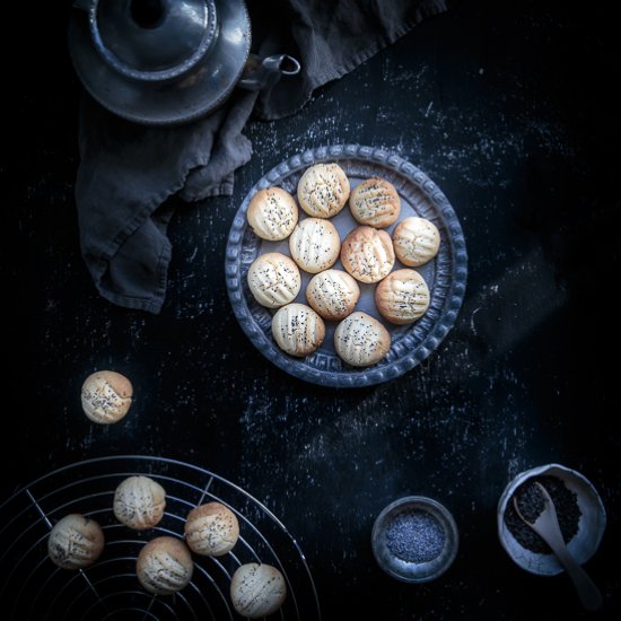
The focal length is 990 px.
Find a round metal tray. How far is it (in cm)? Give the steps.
Position in the image: (434, 271)
Endpoints: (253, 343), (447, 201)
Size in pixels = sqrt((447 - 253)^2 + (343 - 201)^2) = 240 px
Actual size: about 20.3 cm
Depth = focal length * actual size / size in pixels = 990 * 20.3 / 240 = 83.7 cm
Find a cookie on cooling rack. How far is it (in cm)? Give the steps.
Position in the image: (75, 542)
Endpoints: (50, 558), (99, 526)
Size in pixels = sqrt((99 - 50)^2 + (558 - 526)^2) = 59 px
Actual size: about 4.9 cm
Depth = focal length * actual size / size in pixels = 990 * 4.9 / 59 = 82.2 cm
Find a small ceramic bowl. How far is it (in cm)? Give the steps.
Position in the image: (585, 522)
Endpoints: (510, 557), (595, 490)
Size in pixels = sqrt((595 - 510)^2 + (557 - 490)^2) = 108 px
Actual size: about 9.1 cm
Depth = focal length * actual size / size in pixels = 990 * 9.1 / 108 = 83.4 cm
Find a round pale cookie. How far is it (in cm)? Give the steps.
Position in the image: (361, 340)
Endpoints: (335, 330), (387, 351)
Size in pixels = sqrt((387 - 335)^2 + (351 - 330)^2) = 56 px
Actual size: about 4.6 cm
Depth = focal length * actual size / size in pixels = 990 * 4.6 / 56 = 81.3 cm
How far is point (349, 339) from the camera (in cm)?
80.8
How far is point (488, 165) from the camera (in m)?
0.860
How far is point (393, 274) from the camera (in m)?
0.819
